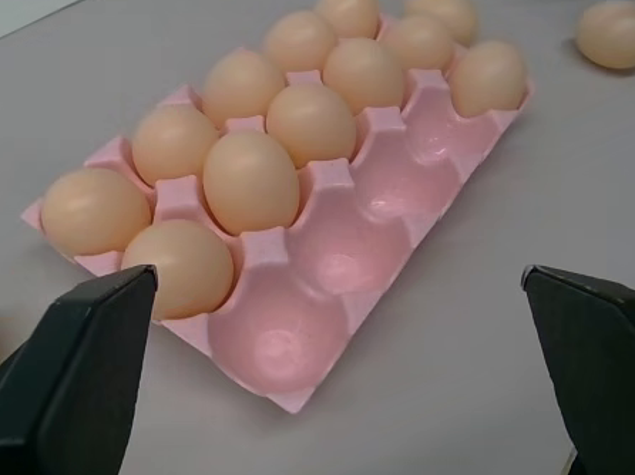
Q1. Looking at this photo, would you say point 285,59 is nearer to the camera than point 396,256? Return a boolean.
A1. false

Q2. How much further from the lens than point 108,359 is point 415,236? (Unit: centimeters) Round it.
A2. 14 cm

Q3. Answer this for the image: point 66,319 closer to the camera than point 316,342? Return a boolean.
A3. true

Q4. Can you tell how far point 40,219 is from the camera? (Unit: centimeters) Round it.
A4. 20 cm

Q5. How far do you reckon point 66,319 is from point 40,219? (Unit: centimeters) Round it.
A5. 15 cm

